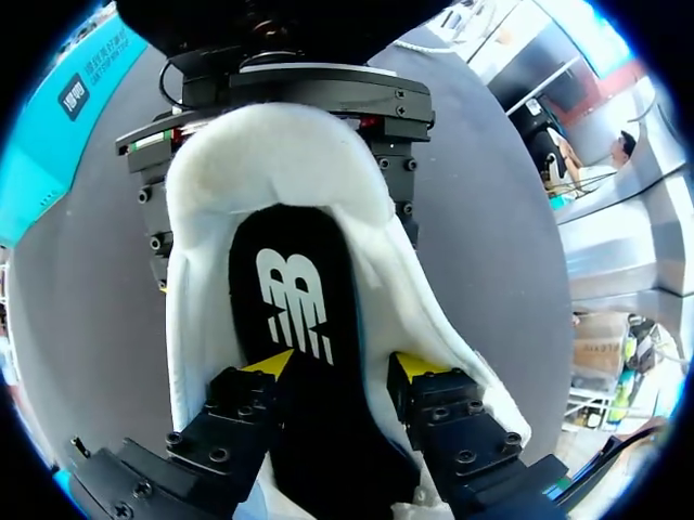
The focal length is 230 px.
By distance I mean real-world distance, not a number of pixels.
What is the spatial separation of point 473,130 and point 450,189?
0.124m

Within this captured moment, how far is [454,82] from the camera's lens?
242mm

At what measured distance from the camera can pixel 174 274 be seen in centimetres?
4.9

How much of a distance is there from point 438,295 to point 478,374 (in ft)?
0.327

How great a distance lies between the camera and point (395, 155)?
87mm

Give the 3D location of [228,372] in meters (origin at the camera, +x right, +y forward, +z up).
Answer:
(-0.046, 0.075, -0.042)

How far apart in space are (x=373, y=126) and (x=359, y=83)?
0.019 meters

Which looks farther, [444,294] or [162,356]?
[444,294]

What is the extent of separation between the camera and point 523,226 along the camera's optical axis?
0.210 metres

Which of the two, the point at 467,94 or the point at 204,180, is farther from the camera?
the point at 467,94

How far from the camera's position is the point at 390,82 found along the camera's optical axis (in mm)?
63

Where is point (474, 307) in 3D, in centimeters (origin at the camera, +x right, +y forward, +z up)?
(11.1, 17.2, -3.6)

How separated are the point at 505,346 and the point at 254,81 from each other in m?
0.264

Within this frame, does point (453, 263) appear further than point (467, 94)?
No

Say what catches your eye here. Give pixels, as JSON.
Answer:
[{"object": "black insole", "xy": [293, 293]}]

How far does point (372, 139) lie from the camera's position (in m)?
0.082

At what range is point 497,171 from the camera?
8.47 inches

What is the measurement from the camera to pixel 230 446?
0.043 m
